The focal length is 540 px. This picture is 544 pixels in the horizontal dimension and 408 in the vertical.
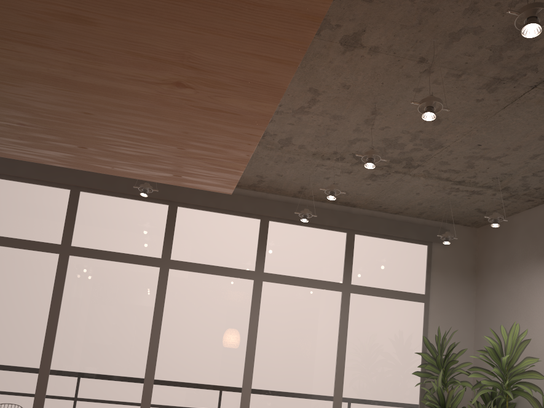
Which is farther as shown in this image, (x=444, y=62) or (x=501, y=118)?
(x=501, y=118)

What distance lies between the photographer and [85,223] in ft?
18.6

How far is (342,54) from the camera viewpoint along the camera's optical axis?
340 centimetres

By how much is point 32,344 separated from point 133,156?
10.0ft

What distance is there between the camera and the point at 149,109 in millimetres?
2571

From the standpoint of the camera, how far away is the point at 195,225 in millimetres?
5901

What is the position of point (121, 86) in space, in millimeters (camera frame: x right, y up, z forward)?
(-643, 496, 2385)

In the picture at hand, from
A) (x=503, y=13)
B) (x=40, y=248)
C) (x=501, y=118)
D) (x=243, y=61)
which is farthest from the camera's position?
(x=40, y=248)

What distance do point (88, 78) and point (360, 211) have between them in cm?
446

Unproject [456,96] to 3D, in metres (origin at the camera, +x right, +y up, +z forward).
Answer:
(1.23, 0.71, 3.74)

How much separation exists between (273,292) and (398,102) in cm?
275

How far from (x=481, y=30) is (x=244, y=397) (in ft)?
13.5

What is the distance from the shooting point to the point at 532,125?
401cm

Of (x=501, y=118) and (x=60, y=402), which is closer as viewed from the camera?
(x=501, y=118)

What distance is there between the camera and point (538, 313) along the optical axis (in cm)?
531

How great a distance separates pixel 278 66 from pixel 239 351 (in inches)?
163

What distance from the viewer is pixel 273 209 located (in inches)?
240

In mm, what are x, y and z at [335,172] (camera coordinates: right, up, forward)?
(619, 301, 5327)

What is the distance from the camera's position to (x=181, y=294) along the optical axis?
223 inches

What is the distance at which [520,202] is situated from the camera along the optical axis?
18.4ft

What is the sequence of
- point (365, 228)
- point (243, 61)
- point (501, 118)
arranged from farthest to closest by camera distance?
point (365, 228) > point (501, 118) > point (243, 61)

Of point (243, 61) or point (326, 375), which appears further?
point (326, 375)

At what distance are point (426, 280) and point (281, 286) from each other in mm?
1754
